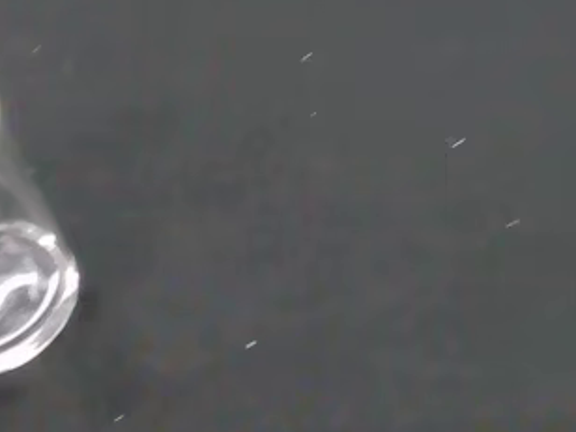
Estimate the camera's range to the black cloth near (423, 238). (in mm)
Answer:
412 millimetres
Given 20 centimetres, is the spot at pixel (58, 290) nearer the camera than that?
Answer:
no
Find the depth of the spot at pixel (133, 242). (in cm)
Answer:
42.8 centimetres
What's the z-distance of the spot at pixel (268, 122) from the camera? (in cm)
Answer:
45.6 centimetres
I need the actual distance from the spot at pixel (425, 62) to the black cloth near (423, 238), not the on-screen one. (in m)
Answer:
0.088 metres
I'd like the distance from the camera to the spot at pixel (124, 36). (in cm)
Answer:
49.8 centimetres
